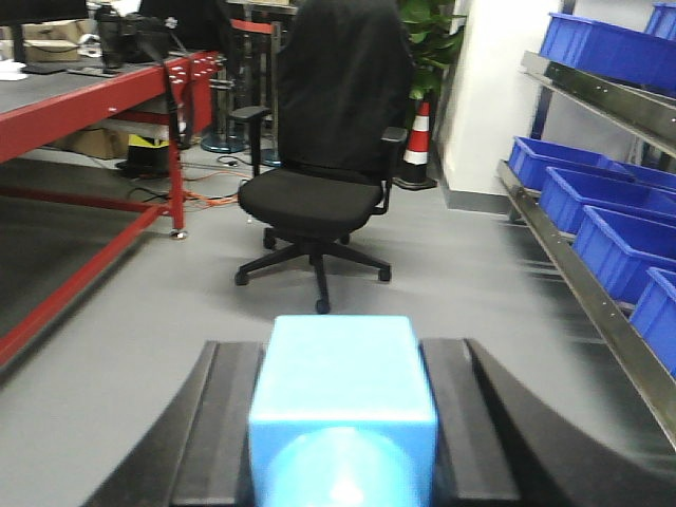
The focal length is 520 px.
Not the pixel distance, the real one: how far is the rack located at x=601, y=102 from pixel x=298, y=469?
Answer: 1.80 m
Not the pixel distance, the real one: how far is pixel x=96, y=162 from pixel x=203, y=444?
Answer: 3.28 m
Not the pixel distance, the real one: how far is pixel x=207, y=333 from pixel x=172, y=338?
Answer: 0.11 m
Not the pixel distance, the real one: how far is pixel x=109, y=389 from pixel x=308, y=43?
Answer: 1.38 m
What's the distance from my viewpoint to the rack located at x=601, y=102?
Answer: 1.62 m
